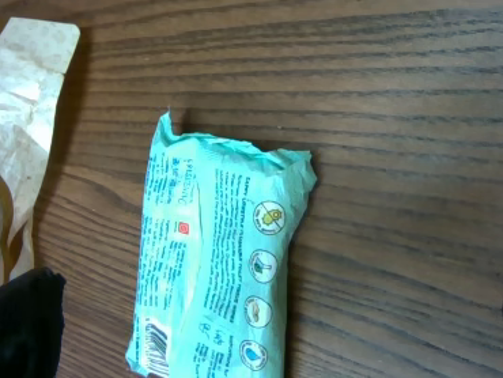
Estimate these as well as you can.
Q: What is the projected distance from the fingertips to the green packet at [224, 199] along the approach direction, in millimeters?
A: Approximately 76 millimeters.
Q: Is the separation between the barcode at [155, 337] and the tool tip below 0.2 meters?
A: yes
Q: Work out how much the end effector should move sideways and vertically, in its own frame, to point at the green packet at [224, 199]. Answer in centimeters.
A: Go 2.8 centimeters left and 2.6 centimeters down.
